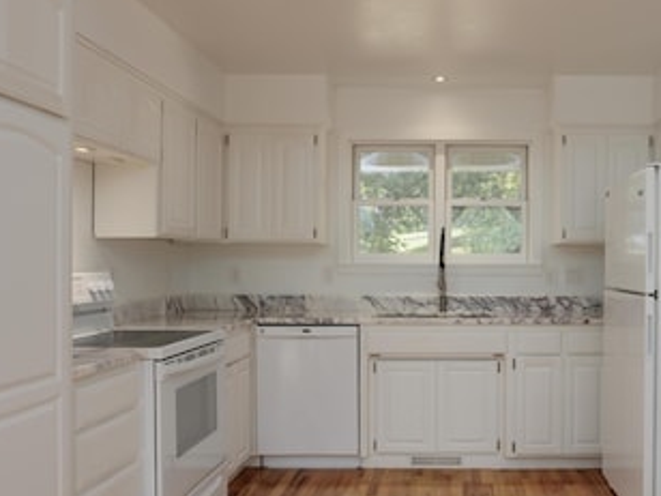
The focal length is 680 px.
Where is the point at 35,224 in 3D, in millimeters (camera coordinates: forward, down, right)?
(2004, -60, -765)

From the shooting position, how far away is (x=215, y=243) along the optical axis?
15.1 ft

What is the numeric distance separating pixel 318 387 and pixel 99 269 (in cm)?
134

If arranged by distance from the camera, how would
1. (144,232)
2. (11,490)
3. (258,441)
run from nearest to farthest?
(11,490)
(144,232)
(258,441)

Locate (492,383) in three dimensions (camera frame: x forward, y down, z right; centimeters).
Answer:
(385, 79, 94)

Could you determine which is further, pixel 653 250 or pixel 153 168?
pixel 153 168

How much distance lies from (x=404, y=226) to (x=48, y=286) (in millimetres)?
2843

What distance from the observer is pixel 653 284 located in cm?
270

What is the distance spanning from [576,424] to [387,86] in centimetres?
242

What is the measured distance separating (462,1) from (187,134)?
1660mm

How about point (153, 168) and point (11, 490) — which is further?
point (153, 168)

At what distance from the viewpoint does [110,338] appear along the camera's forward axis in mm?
3201

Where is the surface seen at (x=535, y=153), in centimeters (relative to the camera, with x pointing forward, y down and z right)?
(438, -63, 136)

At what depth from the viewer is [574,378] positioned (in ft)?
12.3

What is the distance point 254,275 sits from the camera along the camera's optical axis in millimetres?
4631

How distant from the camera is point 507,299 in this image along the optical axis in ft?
14.2

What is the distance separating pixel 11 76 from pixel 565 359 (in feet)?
9.92

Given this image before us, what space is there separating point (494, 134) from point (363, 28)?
1359 mm

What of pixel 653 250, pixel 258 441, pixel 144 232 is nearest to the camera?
pixel 653 250

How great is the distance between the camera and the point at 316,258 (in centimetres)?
459

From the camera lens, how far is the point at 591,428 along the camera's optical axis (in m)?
3.71

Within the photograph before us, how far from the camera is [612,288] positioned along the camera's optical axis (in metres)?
3.32

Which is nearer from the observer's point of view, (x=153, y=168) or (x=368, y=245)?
(x=153, y=168)
